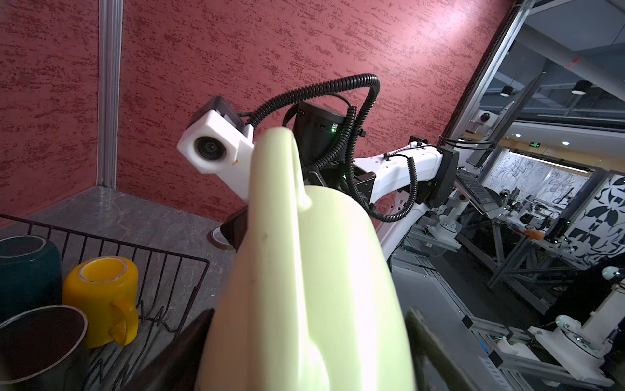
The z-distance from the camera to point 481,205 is 68 cm.
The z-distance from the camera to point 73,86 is 54 cm.
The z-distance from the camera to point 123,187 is 74 cm.
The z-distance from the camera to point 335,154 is 25 cm.
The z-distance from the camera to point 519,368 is 62 cm.
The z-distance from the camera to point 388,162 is 35 cm.
